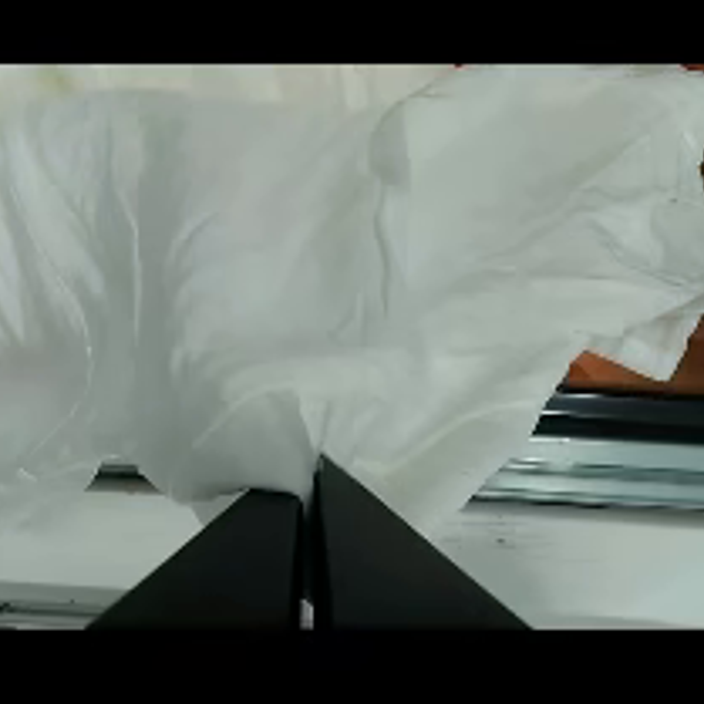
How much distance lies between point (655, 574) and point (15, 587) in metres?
0.369

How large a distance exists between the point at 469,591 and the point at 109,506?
12.71 inches

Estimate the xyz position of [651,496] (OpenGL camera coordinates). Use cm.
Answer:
(16.4, -8.0, -43.3)

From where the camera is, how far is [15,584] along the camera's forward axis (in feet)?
1.448

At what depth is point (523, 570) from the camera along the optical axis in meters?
0.440

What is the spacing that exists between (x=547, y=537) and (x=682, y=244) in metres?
0.171

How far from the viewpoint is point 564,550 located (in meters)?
0.439

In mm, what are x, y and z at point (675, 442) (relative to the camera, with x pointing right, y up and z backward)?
(173, -49, -425)

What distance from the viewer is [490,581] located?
441 millimetres

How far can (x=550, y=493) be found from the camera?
431mm

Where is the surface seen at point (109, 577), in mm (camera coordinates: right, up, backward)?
(-141, -132, -439)

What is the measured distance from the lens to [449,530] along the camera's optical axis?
433mm

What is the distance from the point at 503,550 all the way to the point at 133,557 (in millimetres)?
211

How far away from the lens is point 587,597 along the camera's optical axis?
1.459ft

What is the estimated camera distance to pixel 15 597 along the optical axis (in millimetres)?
443

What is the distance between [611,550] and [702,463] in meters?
0.068

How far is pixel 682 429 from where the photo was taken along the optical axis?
42.2 cm

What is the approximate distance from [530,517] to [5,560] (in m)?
0.304
